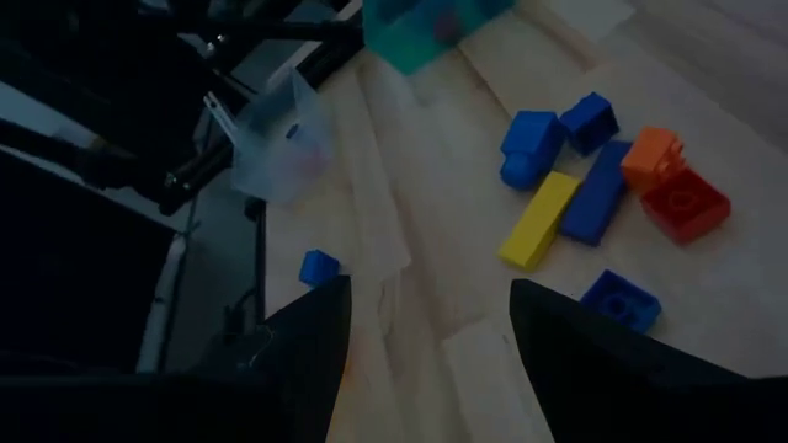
Input: What would the yellow block @ (523, 250) measure tip to tip? Use m. Round it.
Output: 0.08
Input: is the yellow block @ (523, 250) thinner than 0.01 m across
(yes/no)
Output: no
Input: Let me know the depth of the yellow block @ (523, 250). Use m. Round it.
Output: 0.28
